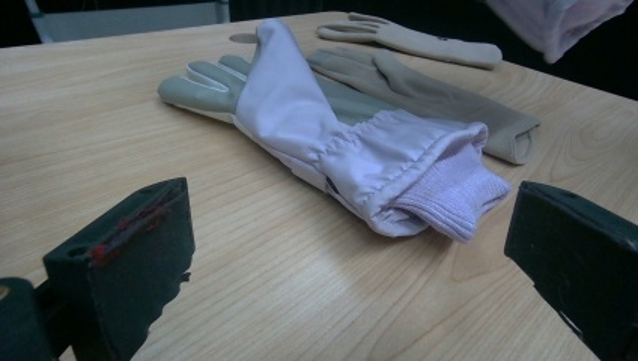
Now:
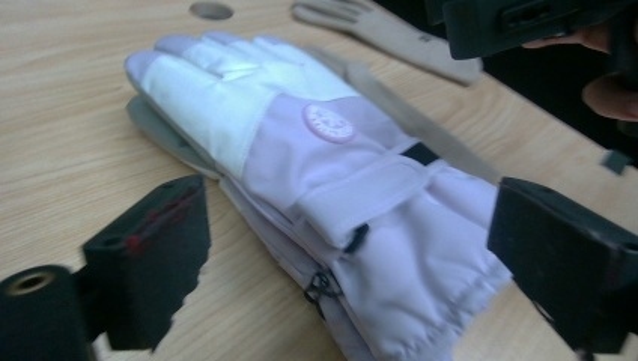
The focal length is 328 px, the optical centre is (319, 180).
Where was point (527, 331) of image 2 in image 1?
hidden
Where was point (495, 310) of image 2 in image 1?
hidden
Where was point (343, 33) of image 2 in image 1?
[366, 44]
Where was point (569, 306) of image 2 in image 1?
on the gripper
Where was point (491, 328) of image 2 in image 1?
hidden
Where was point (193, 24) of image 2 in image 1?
[232, 47]
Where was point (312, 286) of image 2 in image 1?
moved
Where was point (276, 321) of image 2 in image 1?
[337, 233]
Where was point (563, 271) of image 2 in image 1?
on the gripper
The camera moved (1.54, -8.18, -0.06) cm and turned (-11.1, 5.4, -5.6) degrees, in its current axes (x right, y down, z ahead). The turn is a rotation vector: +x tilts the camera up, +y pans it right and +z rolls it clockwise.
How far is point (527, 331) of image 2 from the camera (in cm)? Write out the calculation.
In image 1: hidden, so can't triangulate
Estimated depth: about 20.2 cm
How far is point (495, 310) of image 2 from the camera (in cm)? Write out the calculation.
In image 1: hidden, so can't triangulate
Estimated depth: about 20.6 cm
